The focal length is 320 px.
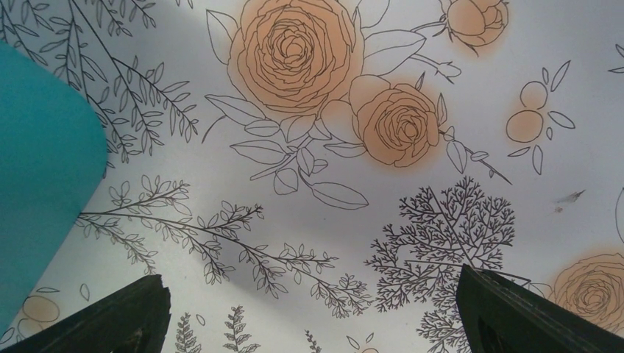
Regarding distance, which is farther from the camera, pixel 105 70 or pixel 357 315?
pixel 357 315

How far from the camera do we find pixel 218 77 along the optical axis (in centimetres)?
9.9

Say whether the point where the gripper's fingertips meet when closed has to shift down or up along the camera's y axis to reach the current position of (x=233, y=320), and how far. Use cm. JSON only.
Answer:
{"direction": "down", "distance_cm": 2.0}

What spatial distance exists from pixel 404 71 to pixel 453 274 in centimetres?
7.6

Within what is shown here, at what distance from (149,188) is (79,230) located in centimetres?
3.0

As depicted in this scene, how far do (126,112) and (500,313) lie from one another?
12.2cm

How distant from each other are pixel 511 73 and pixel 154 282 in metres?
0.127

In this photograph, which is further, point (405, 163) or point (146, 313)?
point (405, 163)

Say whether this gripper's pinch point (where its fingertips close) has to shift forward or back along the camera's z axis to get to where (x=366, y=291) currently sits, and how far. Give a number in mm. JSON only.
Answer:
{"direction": "forward", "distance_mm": 23}

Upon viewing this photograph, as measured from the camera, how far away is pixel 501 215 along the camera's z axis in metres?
0.113

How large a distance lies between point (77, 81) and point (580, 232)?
180 mm

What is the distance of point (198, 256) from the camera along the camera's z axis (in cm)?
11.3

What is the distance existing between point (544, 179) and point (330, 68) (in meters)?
0.085

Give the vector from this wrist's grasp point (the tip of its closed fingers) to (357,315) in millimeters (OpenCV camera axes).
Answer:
(15, 18, 25)

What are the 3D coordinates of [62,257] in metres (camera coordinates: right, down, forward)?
(-0.089, 0.028, 0.111)

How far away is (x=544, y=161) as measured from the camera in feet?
0.356

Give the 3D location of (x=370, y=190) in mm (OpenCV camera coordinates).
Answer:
(20, 4, 109)

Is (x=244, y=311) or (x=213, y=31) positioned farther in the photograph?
(x=244, y=311)

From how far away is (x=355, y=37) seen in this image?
9.7 cm

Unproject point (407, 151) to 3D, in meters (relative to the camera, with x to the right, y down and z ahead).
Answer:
(0.032, -0.009, 0.106)

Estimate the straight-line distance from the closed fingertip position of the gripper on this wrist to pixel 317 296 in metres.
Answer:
0.025

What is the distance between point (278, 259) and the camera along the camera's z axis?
114 millimetres

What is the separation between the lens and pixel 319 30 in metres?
0.096

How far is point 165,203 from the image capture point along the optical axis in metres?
0.108

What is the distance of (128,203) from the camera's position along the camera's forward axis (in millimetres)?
107
